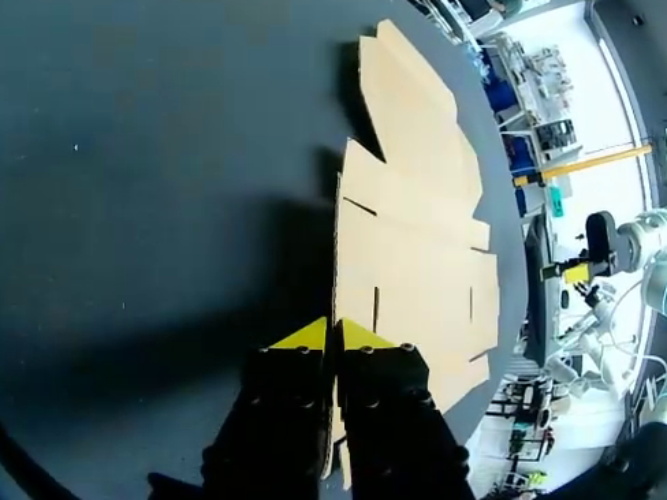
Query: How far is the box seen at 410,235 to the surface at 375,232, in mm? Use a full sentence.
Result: In the real scene, the box seen at 410,235 and the surface at 375,232 are separated by 43 mm, point to point.
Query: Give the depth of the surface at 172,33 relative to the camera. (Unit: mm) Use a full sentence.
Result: Looking through the camera, the surface at 172,33 is about 100 mm away.
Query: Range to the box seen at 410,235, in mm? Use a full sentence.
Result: The camera's distance to the box seen at 410,235 comes out to 206 mm.
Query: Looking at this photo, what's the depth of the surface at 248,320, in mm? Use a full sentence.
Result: The camera is separated from the surface at 248,320 by 125 mm.
